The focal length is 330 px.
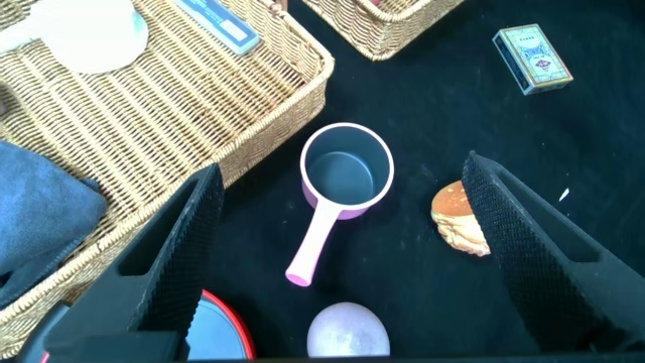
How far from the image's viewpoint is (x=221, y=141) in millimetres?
344

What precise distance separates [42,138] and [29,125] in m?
0.022

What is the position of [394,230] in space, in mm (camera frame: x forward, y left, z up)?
(331, -80, -51)

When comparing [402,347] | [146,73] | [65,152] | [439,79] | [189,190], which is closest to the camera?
[189,190]

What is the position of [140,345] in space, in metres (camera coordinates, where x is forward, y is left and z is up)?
(0.063, 0.034, -0.032)

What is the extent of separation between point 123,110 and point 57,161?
0.262 ft

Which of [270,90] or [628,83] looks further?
[628,83]

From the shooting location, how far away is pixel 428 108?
393 millimetres

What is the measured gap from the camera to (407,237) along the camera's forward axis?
12.97 inches

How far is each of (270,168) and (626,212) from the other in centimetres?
40.8

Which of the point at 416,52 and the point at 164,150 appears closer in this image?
the point at 164,150

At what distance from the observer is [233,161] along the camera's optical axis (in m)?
0.303

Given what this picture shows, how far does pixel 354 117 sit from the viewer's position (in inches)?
14.85

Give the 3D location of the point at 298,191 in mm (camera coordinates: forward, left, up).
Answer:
(340, 18, -11)

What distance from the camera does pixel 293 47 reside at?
0.352m

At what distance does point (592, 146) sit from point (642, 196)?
0.250ft

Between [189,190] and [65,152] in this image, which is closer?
[189,190]

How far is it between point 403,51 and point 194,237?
40.3 centimetres

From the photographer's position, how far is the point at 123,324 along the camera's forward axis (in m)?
0.066

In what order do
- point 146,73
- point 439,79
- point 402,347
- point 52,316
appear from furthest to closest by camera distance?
point 439,79
point 146,73
point 402,347
point 52,316

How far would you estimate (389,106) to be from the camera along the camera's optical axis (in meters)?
0.388

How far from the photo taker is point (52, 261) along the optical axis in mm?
277

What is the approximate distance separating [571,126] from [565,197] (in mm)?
102
